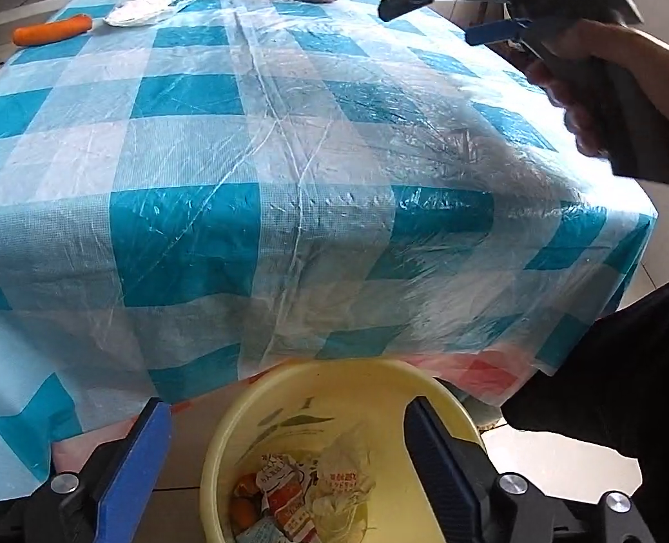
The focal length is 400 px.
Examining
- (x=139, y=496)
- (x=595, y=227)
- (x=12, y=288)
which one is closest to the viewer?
(x=139, y=496)

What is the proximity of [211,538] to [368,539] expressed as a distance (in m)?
0.295

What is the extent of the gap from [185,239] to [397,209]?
8.3 centimetres

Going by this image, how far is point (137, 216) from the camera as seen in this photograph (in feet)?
0.408

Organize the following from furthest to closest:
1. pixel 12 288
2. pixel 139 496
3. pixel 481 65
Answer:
pixel 481 65 → pixel 12 288 → pixel 139 496

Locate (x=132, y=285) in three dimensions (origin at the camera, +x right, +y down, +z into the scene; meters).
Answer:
(-0.078, 0.005, 0.140)

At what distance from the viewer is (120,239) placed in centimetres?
12.4

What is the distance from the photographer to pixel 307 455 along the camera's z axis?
438mm

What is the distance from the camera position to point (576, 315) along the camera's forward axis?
0.304 m

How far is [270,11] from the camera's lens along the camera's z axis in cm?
32.4

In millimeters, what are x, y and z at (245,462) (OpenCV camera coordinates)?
(-92, 204, 383)

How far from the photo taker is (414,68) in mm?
283

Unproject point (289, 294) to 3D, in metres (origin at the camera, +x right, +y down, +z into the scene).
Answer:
(-0.020, 0.010, 0.175)

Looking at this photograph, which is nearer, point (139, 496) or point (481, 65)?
point (139, 496)

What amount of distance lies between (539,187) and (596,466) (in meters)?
0.718

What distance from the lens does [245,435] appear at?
30.4 centimetres

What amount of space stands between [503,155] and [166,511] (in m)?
0.498

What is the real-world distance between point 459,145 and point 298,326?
13.1 cm

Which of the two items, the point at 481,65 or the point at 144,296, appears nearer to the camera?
the point at 144,296

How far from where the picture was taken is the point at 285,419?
0.366 m

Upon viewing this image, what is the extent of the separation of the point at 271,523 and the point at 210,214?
348 mm

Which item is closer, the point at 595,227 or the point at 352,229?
the point at 352,229

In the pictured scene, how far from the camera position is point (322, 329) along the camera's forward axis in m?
0.220
